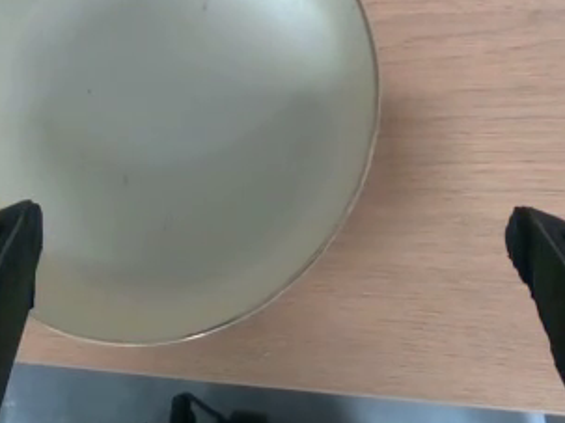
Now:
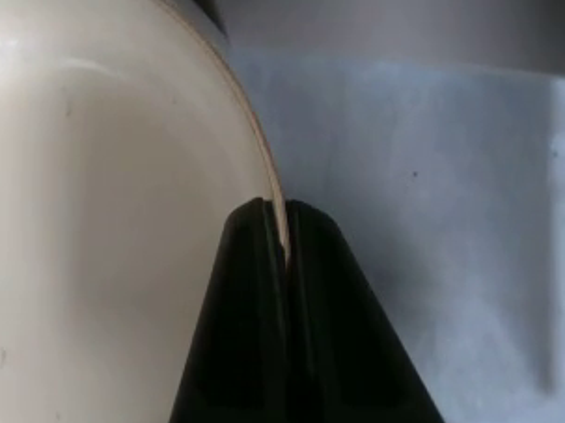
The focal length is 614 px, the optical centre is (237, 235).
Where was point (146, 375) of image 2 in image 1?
out of view
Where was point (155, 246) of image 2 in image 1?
out of view
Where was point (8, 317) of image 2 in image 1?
out of view
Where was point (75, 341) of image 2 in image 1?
out of view
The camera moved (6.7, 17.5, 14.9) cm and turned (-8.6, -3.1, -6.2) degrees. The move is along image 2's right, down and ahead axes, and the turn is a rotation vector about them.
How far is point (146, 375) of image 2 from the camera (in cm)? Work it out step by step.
In image 1: out of view, so can't triangulate
Estimated depth ≈ 16.4 cm
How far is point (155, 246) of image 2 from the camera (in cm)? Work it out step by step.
In image 1: out of view, so can't triangulate
Estimated depth ≈ 16.3 cm
